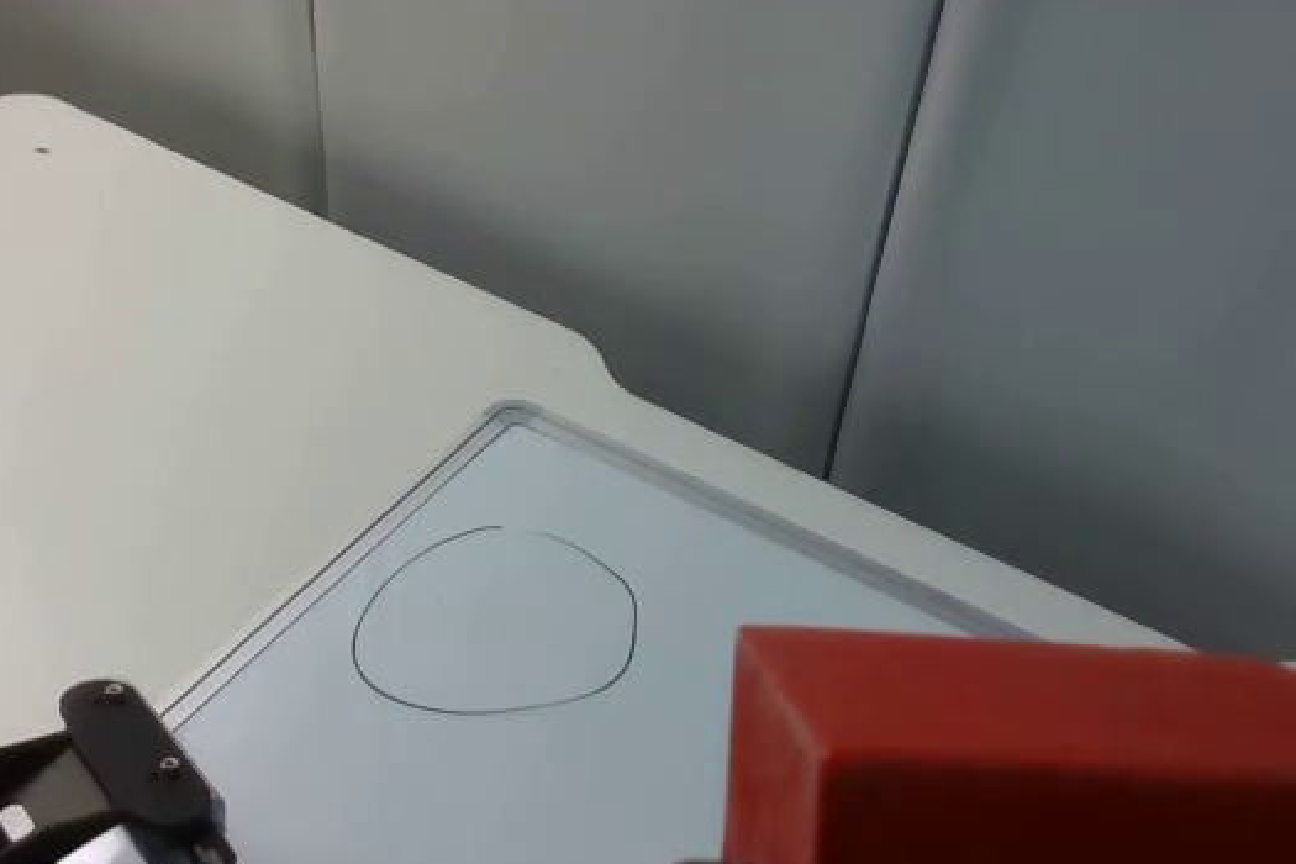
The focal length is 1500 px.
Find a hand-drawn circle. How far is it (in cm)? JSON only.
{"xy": [497, 623], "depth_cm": 71.9}
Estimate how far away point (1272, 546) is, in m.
0.743
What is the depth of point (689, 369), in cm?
91.7
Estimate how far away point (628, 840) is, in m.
0.633
